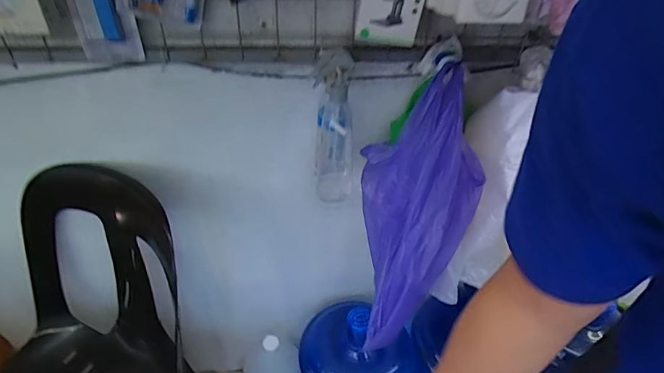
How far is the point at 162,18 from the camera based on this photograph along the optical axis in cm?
61.0

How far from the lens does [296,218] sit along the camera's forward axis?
923mm

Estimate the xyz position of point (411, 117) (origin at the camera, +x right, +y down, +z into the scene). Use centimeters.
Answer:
(12.0, -10.4, 64.6)

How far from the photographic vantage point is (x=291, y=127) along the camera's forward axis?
0.76m

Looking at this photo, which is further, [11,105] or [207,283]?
[207,283]

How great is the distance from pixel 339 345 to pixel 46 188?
2.109ft

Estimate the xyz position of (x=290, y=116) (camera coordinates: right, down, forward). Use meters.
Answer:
(-0.072, -0.122, 0.741)

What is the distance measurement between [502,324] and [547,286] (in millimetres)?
91

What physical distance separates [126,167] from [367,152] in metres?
0.44

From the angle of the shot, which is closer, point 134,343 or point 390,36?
point 390,36

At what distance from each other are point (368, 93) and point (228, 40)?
0.783 ft

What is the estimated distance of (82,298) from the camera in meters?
0.90

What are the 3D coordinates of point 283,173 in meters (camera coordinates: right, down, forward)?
(-0.092, -0.026, 0.826)

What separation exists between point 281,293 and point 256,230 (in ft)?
0.67

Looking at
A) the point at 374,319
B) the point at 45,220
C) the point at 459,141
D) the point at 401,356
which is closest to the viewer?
the point at 459,141

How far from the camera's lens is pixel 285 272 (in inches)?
39.58

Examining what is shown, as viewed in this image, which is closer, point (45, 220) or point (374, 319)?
point (374, 319)

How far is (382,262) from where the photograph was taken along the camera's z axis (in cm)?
72.4

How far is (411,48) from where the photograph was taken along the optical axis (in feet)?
2.16

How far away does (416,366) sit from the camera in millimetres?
973

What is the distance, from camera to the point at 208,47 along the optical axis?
0.65 m

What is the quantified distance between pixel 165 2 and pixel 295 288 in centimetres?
68.3

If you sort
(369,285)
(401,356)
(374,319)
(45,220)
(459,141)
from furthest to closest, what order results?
(369,285) > (401,356) > (45,220) > (374,319) > (459,141)
